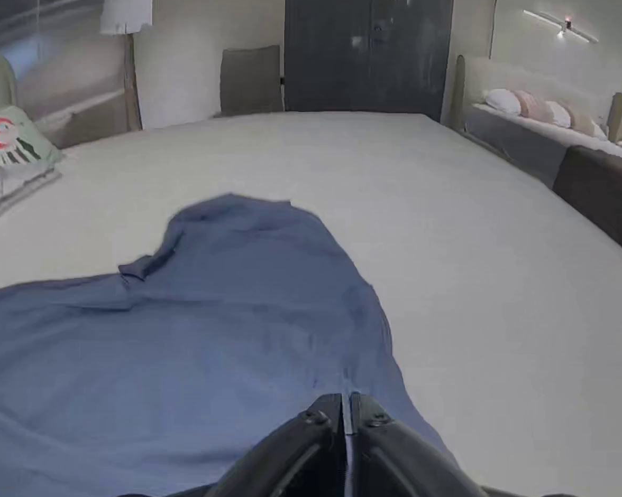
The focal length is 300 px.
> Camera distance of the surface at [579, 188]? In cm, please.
That's 106.7 cm.
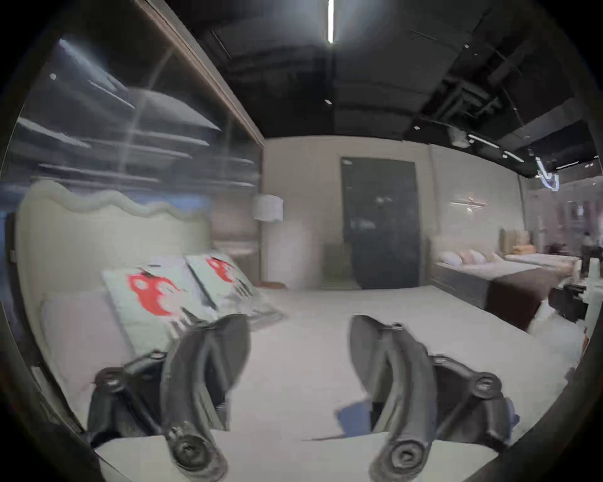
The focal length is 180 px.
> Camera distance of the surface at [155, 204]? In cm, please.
That's 87.2 cm.
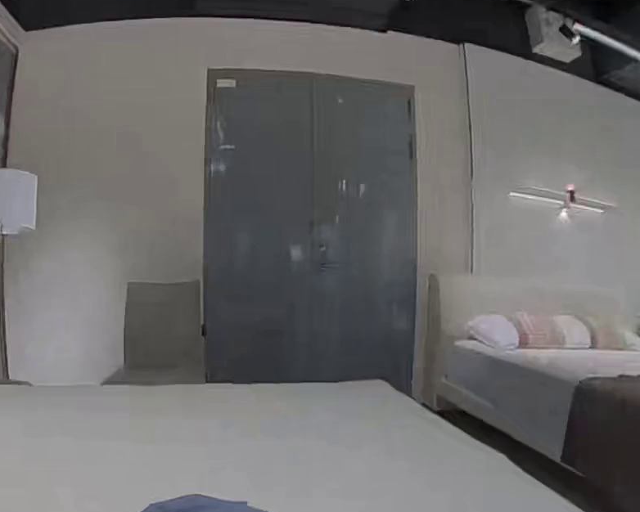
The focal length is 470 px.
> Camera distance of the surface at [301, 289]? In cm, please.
That's 307.3 cm.
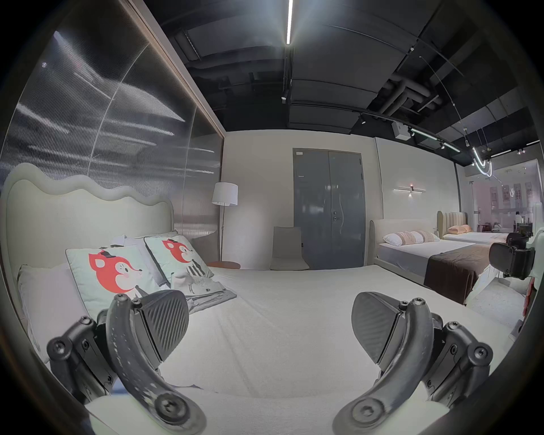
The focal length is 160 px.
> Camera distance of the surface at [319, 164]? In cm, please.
That's 290.7 cm.
